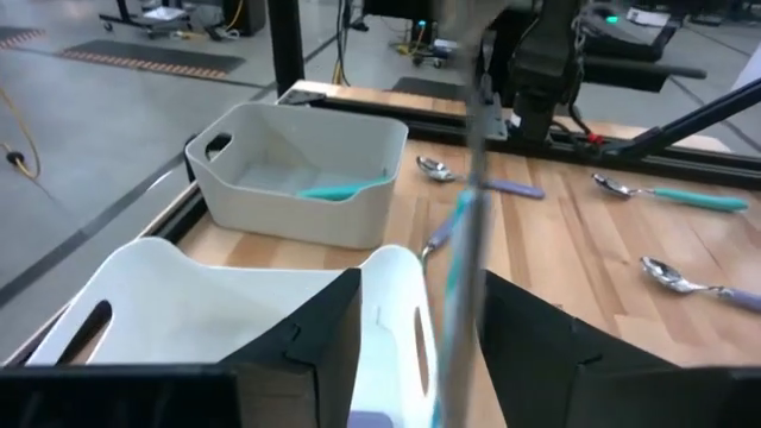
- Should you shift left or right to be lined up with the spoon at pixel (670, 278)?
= right
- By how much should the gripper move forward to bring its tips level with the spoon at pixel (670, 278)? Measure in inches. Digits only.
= 8.8
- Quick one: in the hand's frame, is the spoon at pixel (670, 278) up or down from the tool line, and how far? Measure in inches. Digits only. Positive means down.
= 4.8
